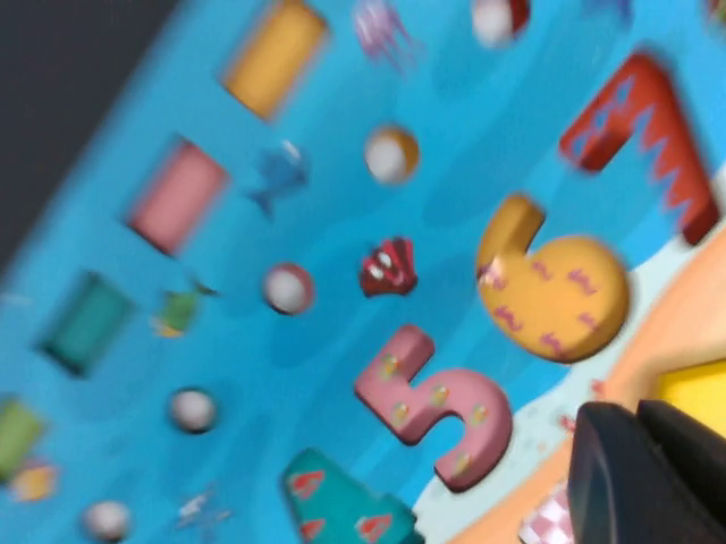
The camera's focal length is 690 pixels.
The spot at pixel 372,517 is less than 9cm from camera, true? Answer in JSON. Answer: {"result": false}
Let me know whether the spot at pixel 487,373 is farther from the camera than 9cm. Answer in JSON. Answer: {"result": true}
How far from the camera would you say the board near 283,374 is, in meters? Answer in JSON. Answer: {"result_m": 0.162}
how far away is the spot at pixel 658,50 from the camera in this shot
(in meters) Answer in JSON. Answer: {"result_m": 0.144}
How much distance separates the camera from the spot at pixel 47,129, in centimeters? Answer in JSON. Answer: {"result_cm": 15.7}
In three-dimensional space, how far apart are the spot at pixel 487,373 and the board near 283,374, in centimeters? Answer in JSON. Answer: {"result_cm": 4.8}
